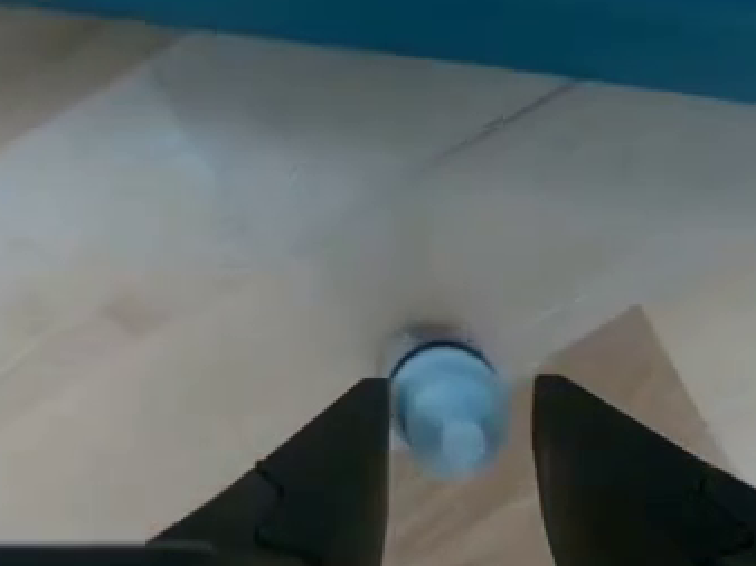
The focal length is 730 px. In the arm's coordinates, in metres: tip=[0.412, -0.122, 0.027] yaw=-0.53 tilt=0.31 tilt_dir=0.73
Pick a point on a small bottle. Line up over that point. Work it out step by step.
Small bottle: pixel (448, 410)
Spot straight below the gripper: (468, 412)
Gap right in the image ≈ -0.003 m
Gap up in the image ≈ 0.002 m
Image right, in the arm's axes = (cos(yaw), sin(yaw)) = (cos(-0.53), sin(-0.53)) = (0.863, -0.506)
Image up, in the arm's axes = (-sin(yaw), cos(yaw)) = (0.506, 0.863)
Move = gap right · image right + gap up · image up = -0.003 · (0.863, -0.506) + 0.002 · (0.506, 0.863) = (-0.002, 0.003) m
Goal = tip + move = (0.412, -0.122) + (-0.002, 0.003) = (0.410, -0.119) m
Distance to move = √((-0.002)² + 0.003²) = 0.004 m
Lined up to begin with (within 0.02 m)? 0.004 < 0.02, so yes
